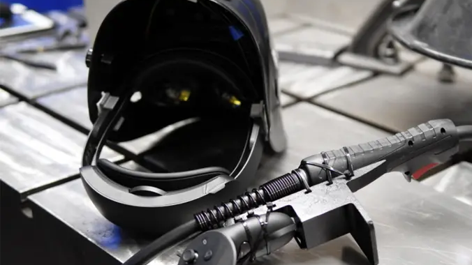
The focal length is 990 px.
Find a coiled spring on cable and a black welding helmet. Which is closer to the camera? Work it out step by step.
Coiled spring on cable: at (250, 200), depth ≈ 102.5 cm
Black welding helmet: at (177, 85), depth ≈ 126.4 cm
Comparison: 102.5 < 126.4
Closer: coiled spring on cable
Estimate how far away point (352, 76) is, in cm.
160.8
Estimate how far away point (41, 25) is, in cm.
176.0
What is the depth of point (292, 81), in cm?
157.8
